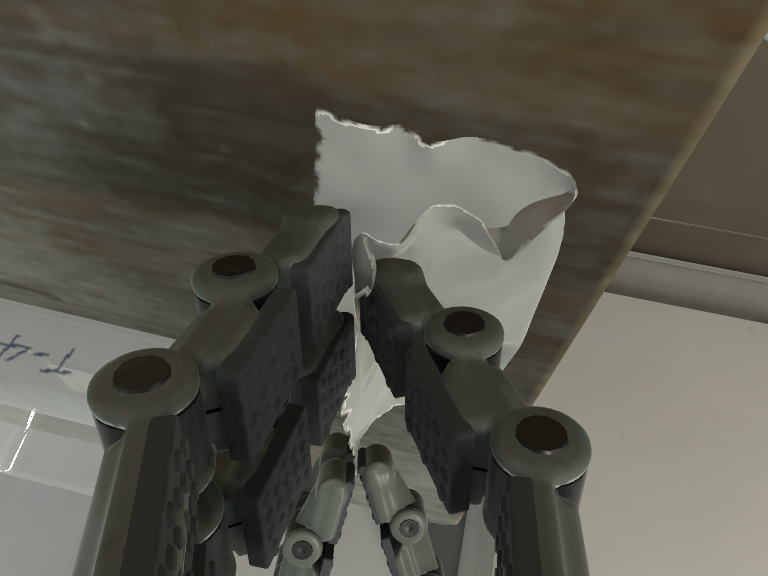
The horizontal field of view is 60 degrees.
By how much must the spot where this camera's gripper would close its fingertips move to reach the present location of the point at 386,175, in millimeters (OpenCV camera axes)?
(7, -34, 24)

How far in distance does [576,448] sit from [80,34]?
0.452 ft

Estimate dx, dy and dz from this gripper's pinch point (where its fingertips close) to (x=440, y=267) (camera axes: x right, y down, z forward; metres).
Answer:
(0.020, -0.010, 0.023)

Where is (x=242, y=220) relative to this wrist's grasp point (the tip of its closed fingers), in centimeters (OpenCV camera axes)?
(-3.8, -2.6, 6.0)

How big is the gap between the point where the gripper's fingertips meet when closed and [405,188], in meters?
0.042

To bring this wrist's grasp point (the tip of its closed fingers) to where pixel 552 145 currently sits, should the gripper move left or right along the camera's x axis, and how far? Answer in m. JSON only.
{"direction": "right", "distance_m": 0.044}

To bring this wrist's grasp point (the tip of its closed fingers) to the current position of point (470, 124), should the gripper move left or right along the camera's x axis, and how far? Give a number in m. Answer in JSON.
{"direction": "right", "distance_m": 0.025}

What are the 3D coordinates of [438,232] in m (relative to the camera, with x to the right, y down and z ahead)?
(0.013, -0.014, 0.163)

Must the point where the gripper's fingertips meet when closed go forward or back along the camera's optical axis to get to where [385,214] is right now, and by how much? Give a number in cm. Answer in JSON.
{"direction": "forward", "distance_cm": 4.0}

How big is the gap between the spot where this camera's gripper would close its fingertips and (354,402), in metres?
0.069

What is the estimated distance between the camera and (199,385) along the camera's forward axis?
3.75 inches

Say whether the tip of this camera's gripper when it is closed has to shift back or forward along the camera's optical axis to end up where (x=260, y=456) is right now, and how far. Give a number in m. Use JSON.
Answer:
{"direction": "back", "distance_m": 0.031}

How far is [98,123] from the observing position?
0.179 metres

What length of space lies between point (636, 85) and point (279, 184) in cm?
9.6

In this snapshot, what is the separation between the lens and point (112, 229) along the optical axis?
0.230 meters

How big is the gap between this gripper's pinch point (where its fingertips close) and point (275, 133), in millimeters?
53

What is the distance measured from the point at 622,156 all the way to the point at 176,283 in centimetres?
17.4

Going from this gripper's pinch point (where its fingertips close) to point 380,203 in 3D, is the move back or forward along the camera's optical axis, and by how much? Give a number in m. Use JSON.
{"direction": "forward", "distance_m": 0.035}

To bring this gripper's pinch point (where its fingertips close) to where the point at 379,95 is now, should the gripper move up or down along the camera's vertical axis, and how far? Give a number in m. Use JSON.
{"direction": "up", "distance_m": 0.048}

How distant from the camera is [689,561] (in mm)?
1075
